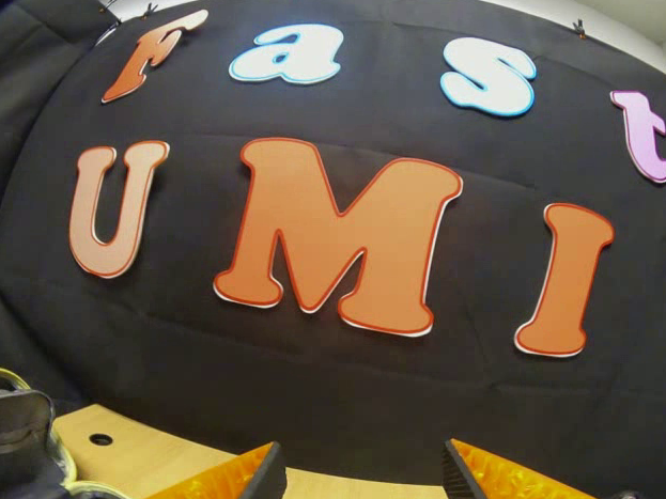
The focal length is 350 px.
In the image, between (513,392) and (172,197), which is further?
(172,197)

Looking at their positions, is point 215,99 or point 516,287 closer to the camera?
point 516,287

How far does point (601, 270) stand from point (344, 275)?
46.7cm

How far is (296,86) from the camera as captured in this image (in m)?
0.58

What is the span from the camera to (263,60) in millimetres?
610

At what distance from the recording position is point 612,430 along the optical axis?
0.45 metres

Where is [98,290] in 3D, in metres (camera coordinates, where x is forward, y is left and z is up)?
(0.576, 0.477, -0.072)

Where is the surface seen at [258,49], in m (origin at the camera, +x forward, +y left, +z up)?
(0.619, 0.170, 0.502)

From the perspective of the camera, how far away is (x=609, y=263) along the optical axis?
1.585 ft

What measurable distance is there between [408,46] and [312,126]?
0.30m

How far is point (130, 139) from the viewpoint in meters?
0.60

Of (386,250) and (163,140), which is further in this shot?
(163,140)

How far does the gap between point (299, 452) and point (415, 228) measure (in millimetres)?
513

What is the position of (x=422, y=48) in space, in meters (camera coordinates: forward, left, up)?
(0.572, -0.167, 0.475)

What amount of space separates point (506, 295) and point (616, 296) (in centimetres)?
25.0

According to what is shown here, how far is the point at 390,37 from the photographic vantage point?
58.4 centimetres

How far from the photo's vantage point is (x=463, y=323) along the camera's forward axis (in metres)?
0.50

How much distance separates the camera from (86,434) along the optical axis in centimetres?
48.0

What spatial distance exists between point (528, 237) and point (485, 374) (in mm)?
270

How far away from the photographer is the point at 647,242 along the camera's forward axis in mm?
477

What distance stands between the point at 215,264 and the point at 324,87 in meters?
0.41
